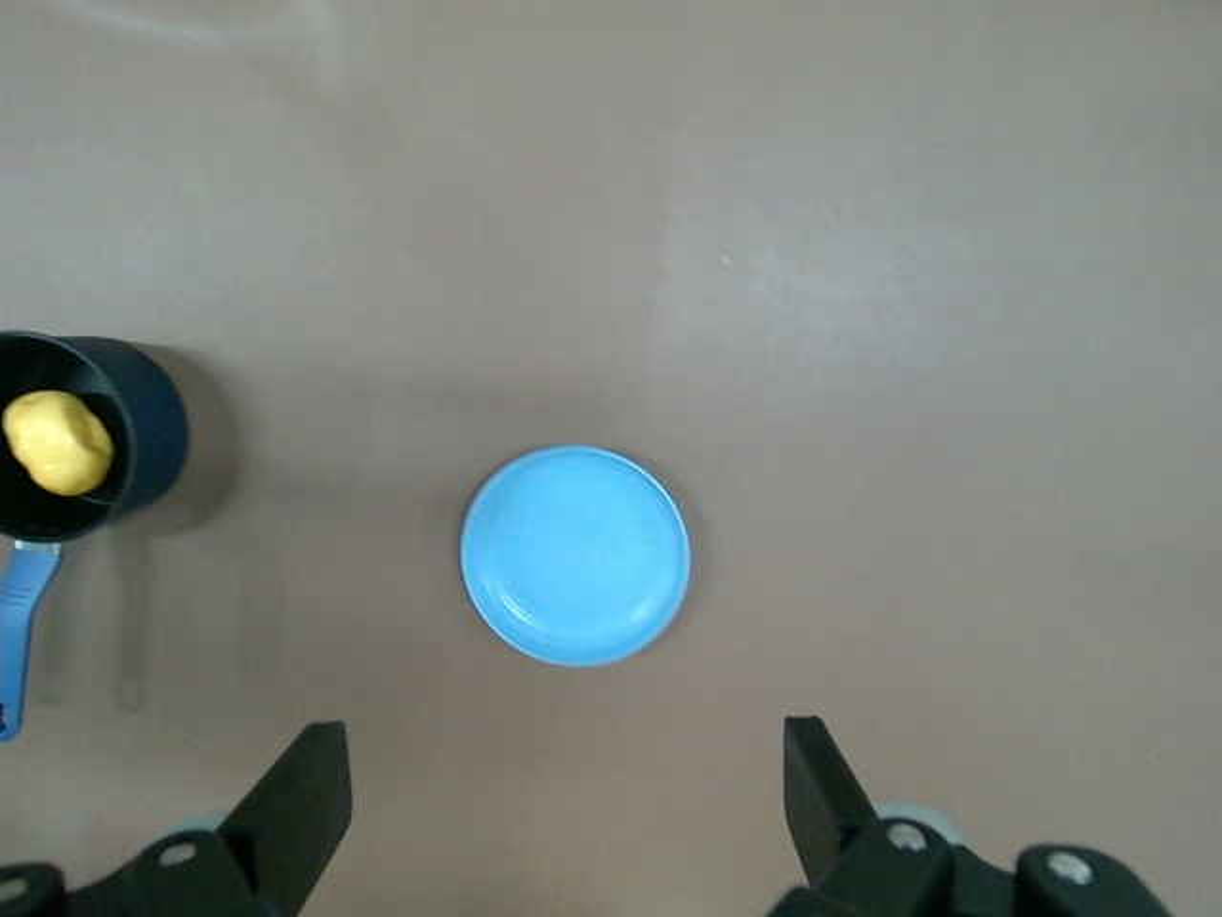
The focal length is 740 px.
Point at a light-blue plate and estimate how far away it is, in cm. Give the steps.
Location: (575, 539)
Opposite edges: (495, 475), (655, 635)
Apparent size = √((655 − 495)² + (635 − 475)²) = 226 px
Actual size ≈ 20.0 cm
Depth = focal length × actual size ÷ apparent size = 740 × 20.0 ÷ 226 = 65.5 cm
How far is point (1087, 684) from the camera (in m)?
0.665
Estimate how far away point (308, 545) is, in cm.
67.8
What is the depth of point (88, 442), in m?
0.633
